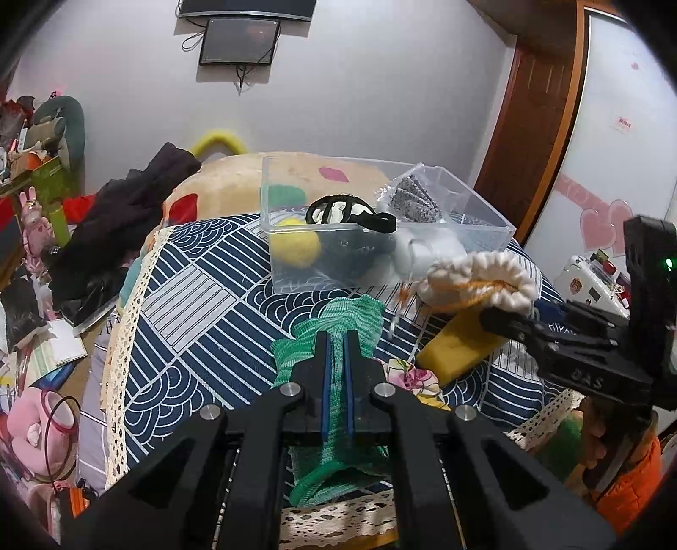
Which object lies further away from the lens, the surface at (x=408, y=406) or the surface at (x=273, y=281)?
surface at (x=273, y=281)
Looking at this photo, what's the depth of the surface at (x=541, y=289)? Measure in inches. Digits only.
11.4
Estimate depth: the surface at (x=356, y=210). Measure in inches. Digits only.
11.2
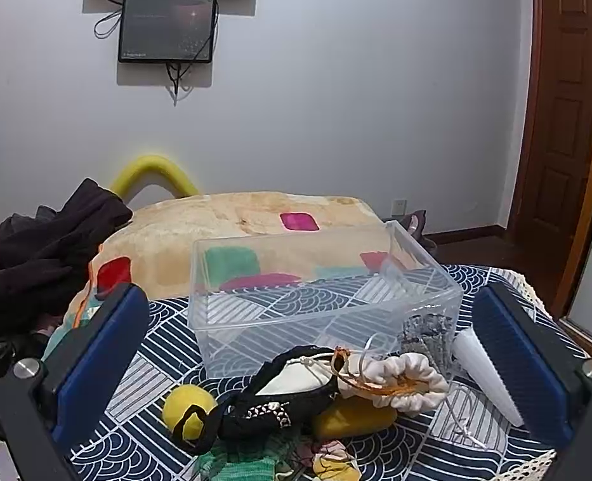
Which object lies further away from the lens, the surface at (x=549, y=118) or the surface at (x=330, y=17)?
surface at (x=549, y=118)
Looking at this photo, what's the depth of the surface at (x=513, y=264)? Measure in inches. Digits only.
81.2
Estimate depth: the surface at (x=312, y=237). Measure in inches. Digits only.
19.0
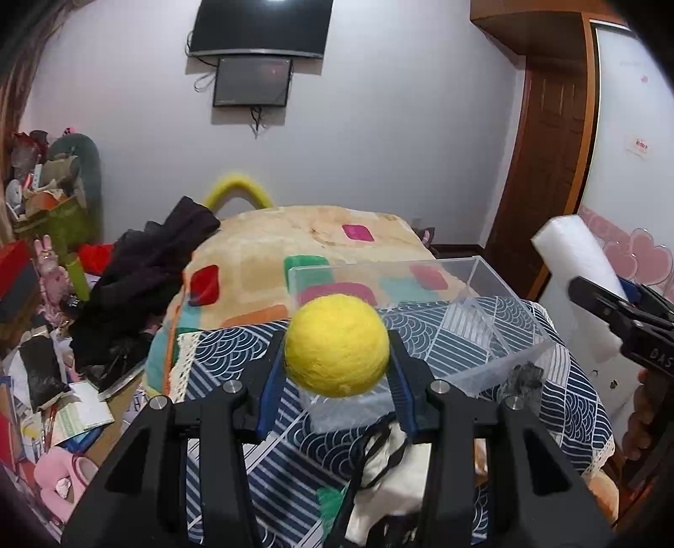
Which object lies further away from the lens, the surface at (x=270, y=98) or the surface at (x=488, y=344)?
surface at (x=270, y=98)
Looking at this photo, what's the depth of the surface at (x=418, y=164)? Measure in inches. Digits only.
64.5
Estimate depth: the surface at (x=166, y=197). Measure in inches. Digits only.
48.8
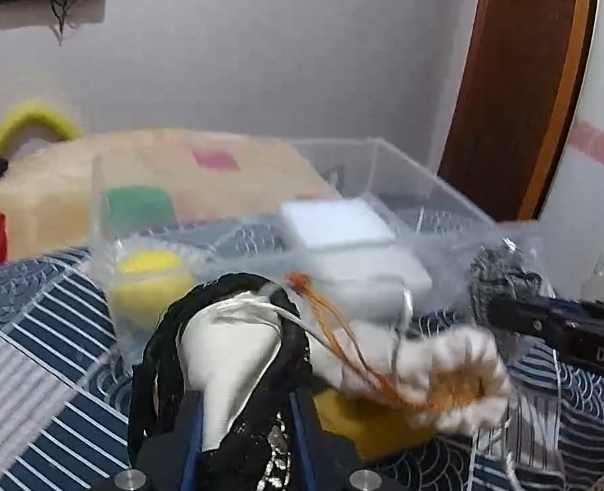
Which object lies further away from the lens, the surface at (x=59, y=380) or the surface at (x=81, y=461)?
surface at (x=59, y=380)
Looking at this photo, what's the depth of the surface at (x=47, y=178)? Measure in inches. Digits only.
21.0
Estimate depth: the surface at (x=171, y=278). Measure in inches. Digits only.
7.1
